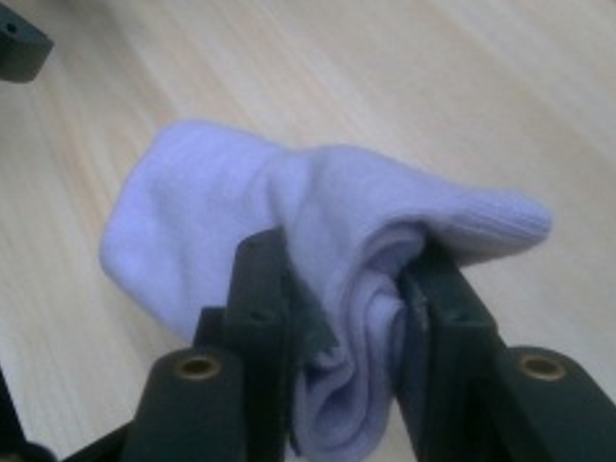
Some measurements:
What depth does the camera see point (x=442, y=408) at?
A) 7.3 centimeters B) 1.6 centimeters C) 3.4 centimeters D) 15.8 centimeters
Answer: A)
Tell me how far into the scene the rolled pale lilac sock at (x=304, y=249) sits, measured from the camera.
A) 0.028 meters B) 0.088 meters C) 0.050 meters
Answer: B)
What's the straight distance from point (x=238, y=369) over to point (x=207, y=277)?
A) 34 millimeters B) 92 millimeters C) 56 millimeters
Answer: A)
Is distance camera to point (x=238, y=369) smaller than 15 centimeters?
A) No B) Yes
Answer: B)
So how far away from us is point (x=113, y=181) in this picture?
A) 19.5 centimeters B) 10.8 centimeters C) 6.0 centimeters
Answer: A)
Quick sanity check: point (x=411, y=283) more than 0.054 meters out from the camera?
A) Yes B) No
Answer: A)
